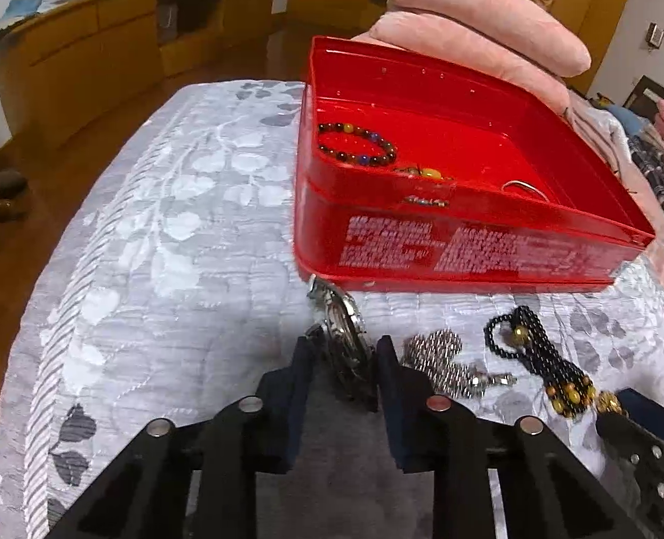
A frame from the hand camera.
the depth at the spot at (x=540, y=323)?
~0.149 meters

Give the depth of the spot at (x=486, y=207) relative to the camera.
~0.105 meters

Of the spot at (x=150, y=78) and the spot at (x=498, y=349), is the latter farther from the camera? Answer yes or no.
no

